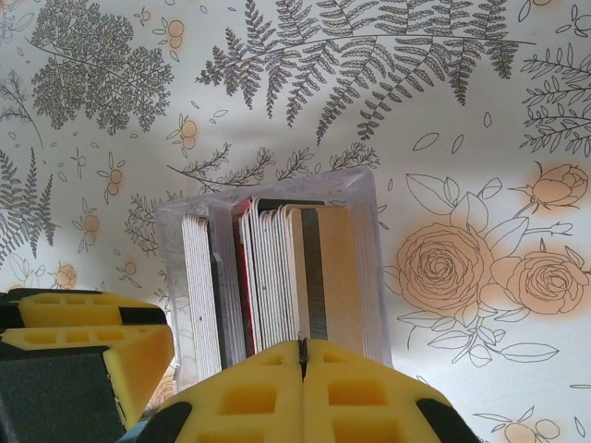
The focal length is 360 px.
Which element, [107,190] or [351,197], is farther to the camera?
[107,190]

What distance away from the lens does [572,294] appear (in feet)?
0.476

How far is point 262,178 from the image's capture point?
191mm

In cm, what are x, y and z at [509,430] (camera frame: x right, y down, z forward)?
(9.1, 9.1, 15.4)

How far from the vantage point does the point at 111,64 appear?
22.6cm

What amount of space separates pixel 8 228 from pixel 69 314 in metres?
0.153

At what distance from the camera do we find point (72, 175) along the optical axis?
240mm

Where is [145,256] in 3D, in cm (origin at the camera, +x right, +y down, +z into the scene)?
(-9.4, 2.1, 22.0)

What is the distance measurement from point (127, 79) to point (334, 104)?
5.30 inches

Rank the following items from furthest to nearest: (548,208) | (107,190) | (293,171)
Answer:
(107,190) → (293,171) → (548,208)

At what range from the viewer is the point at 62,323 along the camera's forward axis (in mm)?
163

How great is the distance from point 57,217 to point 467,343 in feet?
0.862

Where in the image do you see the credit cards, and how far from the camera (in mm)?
(272,268), 100 mm

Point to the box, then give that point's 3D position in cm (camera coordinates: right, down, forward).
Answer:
(365,185), at (3.2, -1.7, 17.3)

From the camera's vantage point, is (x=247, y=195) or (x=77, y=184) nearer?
(x=247, y=195)

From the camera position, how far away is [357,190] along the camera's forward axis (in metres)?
0.174

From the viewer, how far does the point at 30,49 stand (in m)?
0.251

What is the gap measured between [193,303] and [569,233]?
0.506ft

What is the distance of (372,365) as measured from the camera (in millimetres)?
75
